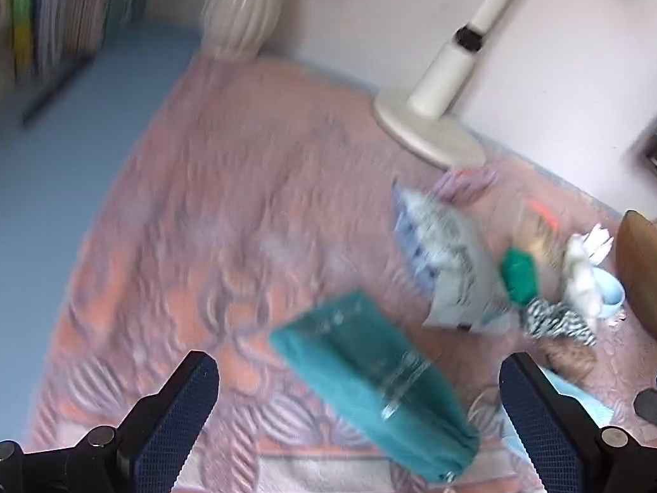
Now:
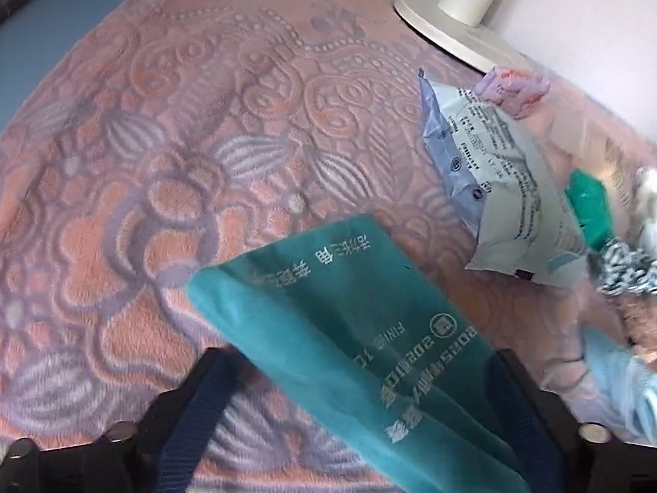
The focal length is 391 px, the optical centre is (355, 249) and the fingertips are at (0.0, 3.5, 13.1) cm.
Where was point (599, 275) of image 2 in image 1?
[525, 324]
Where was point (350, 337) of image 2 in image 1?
[357, 365]
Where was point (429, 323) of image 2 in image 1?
[401, 357]
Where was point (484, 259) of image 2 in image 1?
[436, 317]
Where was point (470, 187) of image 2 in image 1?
[427, 268]
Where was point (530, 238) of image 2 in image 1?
[467, 303]
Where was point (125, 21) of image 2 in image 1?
[173, 127]
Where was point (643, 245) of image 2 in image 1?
[565, 299]
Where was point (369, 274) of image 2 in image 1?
[363, 328]
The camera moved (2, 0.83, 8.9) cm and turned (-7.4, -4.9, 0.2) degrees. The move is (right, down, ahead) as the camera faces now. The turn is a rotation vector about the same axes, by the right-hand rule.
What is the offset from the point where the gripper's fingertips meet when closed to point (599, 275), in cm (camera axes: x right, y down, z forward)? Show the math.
Match in image 1: (525, 324)
Lens distortion: too large to triangulate
Depth ≈ 19.8 cm
Right of the camera ≈ 14.4 cm
Down from the camera ≈ 1.6 cm
From the fingertips = (right, down, depth) − fingertips = (14.4, 1.6, 19.8) − (0.0, 3.5, 13.1) = (14.4, -1.9, 6.7) cm
Between the fingers? no
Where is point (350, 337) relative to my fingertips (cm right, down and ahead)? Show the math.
Match in image 1: (357, 365)
Lens distortion: small
With the camera's turn undone = (357, 365) rotated by (7.4, 4.9, -0.2) degrees = (390, 312)
Disparity in x = 390 − 350 = 40 px
Pixels from centre = 390 − 355 = 35 px
Depth = (focal length × move right − pixels from centre × move ahead) / disparity = (391 × 2 − 35 × 8.9) / 40 = (782 − 311.5) / 40 = 470.5 / 40 = 11.8 cm
Right of the camera = (x − centre x) × depth / focal length = (350 − 355) × 11.8 / 391 = -0.2 cm
Down from the camera = (y − centre y) × depth / focal length = (337 − 249) × 11.8 / 391 = 2.7 cm
From the fingertips = (right, down, depth) − fingertips = (-0.2, 2.7, 11.8) − (0.0, 3.5, 13.1) = (-0.2, -0.8, -1.3) cm
Between the fingers? maybe
